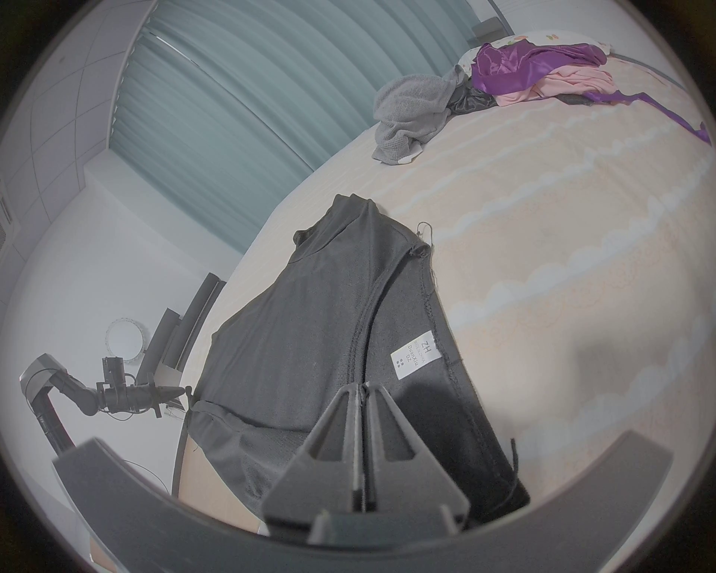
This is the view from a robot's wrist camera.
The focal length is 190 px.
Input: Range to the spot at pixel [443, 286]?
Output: 130 millimeters.
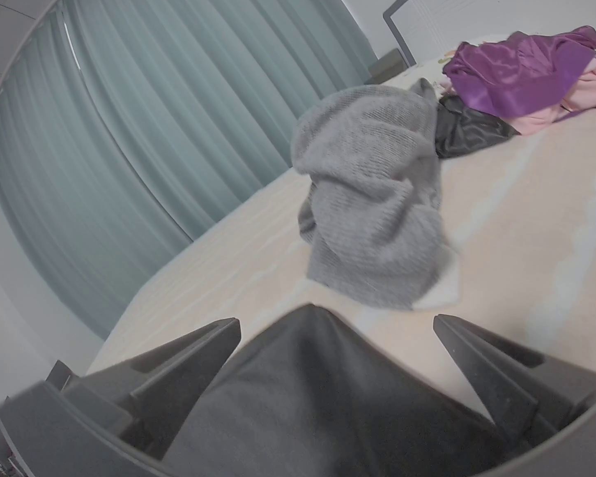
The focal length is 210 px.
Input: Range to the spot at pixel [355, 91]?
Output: 185 millimeters.
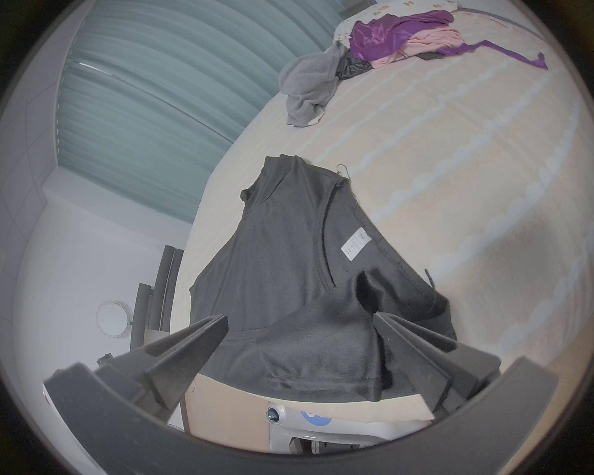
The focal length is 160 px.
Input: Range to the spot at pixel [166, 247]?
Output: 1945 millimeters.
